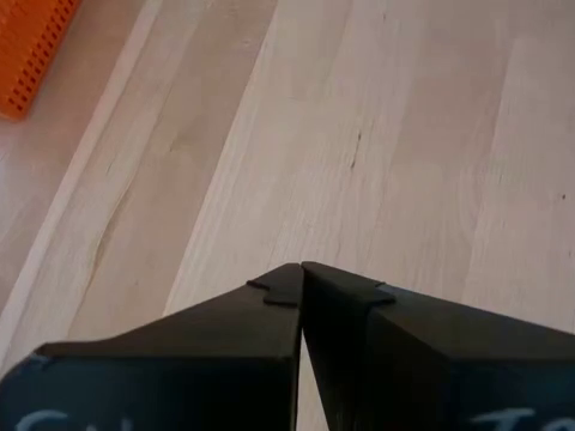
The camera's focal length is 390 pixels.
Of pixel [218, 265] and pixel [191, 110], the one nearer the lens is pixel [218, 265].
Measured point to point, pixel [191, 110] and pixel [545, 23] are 20.9 cm apart.
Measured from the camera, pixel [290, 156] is 22.2 cm away.
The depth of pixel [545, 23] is 22.6 cm.
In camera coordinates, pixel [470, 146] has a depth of 20.9 cm.
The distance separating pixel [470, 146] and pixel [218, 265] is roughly 14.7 cm.
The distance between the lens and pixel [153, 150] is 23.4 cm.
